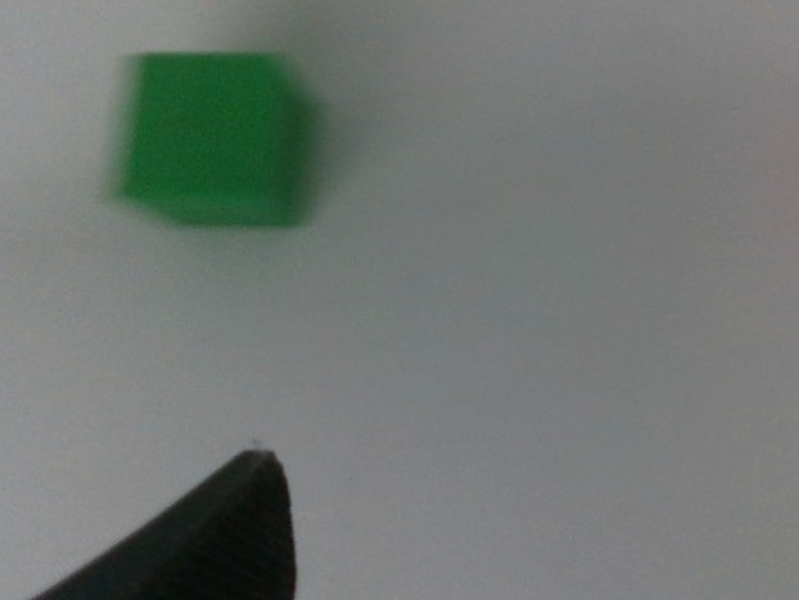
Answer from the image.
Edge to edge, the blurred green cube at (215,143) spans 0.069 m.
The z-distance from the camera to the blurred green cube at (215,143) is 0.319 m.
